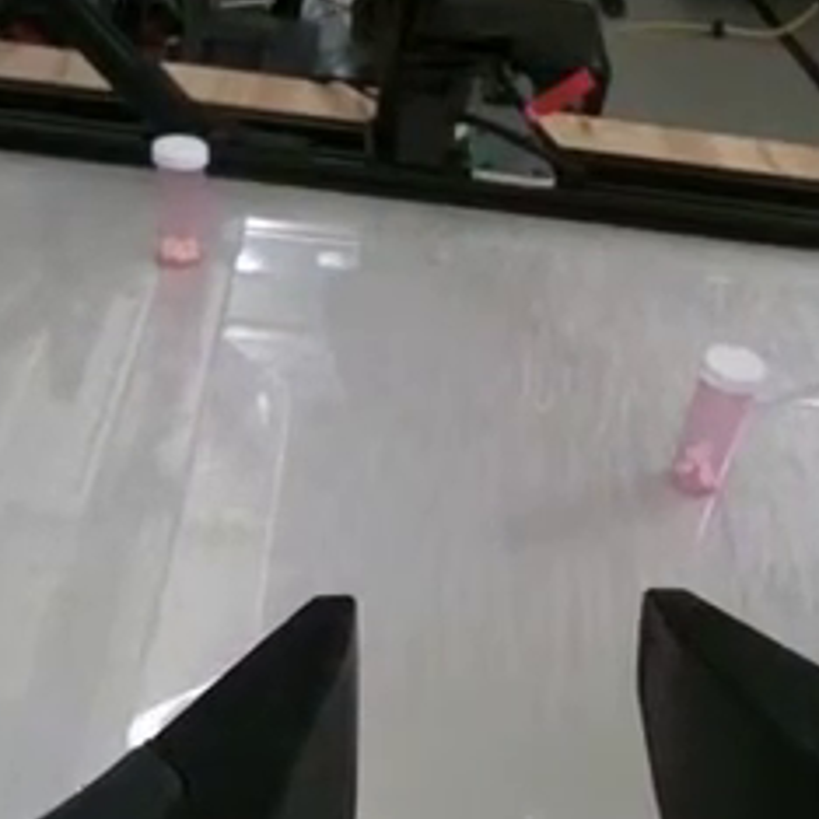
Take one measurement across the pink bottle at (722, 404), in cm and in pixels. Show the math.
Actual size ~ 6.4 cm
Edges: (696, 490), (741, 347)
Apparent size = sqrt((741 - 696)**2 + (490 - 347)**2) = 150 px
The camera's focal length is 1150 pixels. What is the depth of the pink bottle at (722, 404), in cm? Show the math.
Depth = focal length * actual size / apparent size = 1150 * 6.4 / 150 = 49.1 cm
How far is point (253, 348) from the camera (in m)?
0.54
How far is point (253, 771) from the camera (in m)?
0.07
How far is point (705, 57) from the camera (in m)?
3.52
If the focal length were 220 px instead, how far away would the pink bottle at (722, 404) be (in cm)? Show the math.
Depth = focal length * actual size / apparent size = 220 * 6.4 / 150 = 9.4 cm
